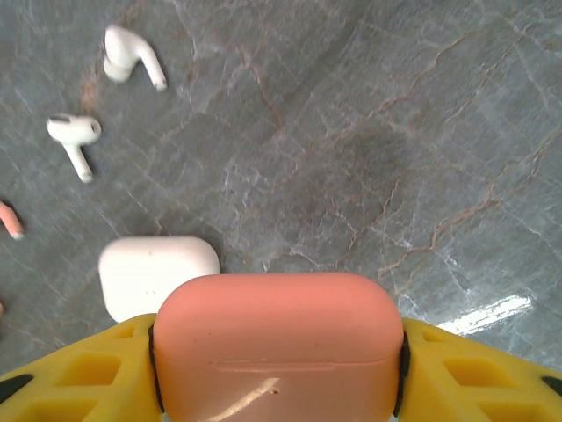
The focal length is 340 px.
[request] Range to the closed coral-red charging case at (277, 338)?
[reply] 7.2 cm
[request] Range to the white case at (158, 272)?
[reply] 15.2 cm
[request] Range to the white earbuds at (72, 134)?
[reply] 16.4 cm
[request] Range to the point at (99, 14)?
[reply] 16.5 cm
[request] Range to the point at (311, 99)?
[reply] 14.6 cm
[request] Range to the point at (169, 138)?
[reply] 16.5 cm
